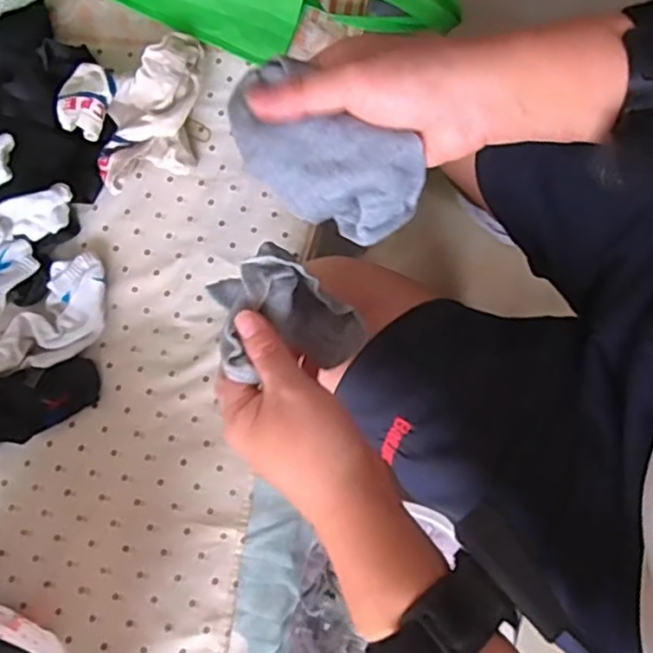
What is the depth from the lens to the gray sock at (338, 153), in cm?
39.6
